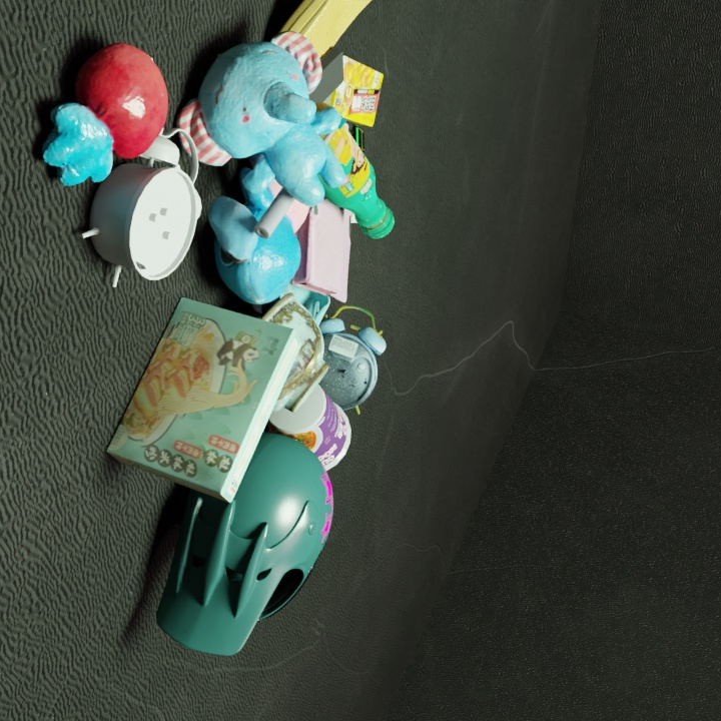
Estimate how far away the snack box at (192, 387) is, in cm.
98.3
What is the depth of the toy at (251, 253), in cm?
107.4
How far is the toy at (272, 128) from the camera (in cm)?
93.9
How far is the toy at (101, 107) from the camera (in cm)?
77.9
